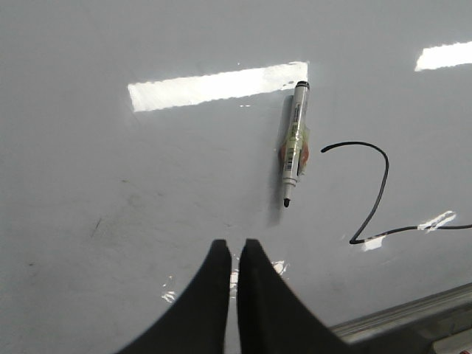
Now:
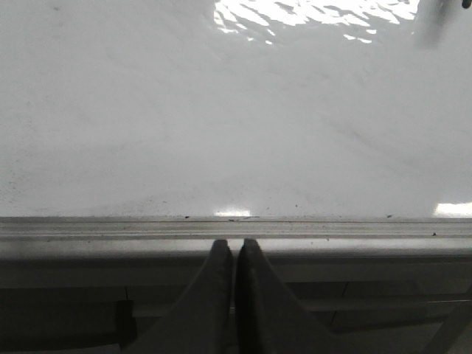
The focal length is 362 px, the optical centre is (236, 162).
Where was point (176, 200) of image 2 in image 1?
out of view
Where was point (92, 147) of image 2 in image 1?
out of view
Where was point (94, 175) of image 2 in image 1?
out of view
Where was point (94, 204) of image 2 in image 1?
out of view
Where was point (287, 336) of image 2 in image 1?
on the gripper
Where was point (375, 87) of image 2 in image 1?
hidden
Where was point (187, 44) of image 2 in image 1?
[126, 267]
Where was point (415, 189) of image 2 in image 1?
hidden
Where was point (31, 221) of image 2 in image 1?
out of view
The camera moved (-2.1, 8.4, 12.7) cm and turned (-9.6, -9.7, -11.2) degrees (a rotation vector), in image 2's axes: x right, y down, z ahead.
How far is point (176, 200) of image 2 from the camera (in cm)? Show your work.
Same point in image 1: out of view, so can't triangulate
Depth ≈ 19.2 cm
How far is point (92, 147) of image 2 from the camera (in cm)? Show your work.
Same point in image 1: out of view, so can't triangulate
Depth ≈ 18.9 cm
